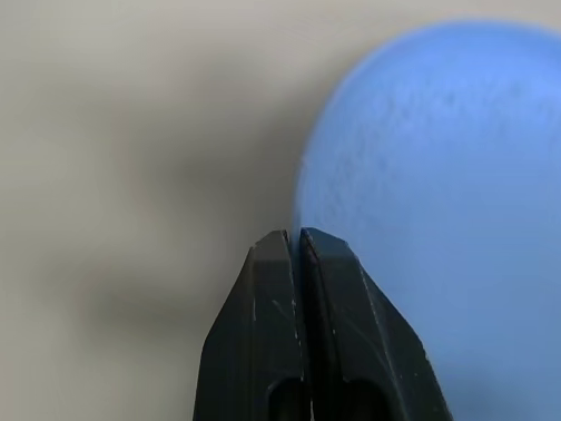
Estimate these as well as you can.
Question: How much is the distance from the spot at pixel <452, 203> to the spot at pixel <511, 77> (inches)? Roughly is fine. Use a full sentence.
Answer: The real-world distance between the spot at pixel <452, 203> and the spot at pixel <511, 77> is approximately 2in.

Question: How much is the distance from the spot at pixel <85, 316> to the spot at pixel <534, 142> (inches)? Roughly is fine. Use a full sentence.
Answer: The real-world distance between the spot at pixel <85, 316> and the spot at pixel <534, 142> is approximately 6in.

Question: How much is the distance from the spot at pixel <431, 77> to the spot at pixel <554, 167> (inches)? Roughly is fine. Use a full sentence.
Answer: The real-world distance between the spot at pixel <431, 77> and the spot at pixel <554, 167> is approximately 2in.

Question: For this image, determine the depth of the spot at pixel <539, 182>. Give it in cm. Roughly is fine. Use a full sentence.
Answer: Looking through the camera, the spot at pixel <539, 182> is about 16cm away.

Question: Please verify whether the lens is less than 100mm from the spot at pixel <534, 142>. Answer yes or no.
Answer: No

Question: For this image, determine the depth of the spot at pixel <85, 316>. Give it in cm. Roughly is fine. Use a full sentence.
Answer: Seen from the camera, the spot at pixel <85, 316> lies at a depth of 11cm.

